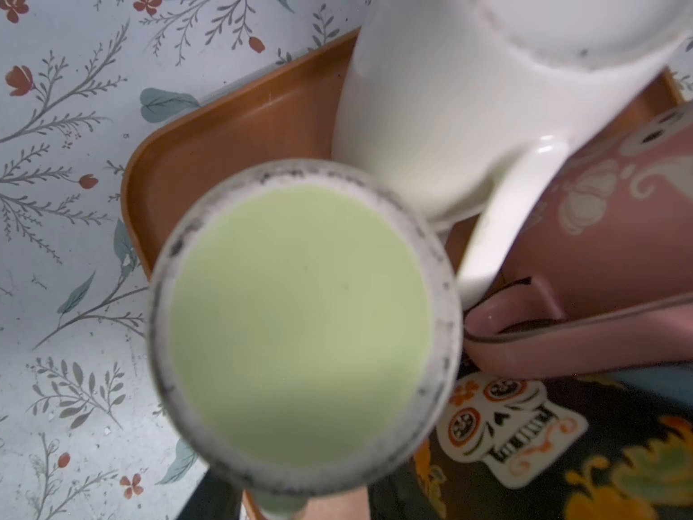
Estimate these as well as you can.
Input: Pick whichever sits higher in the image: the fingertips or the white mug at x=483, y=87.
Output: the white mug at x=483, y=87
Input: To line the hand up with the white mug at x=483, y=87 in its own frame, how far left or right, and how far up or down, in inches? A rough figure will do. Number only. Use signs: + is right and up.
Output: [2, 4]
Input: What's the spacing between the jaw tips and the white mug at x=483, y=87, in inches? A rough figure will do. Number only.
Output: 4
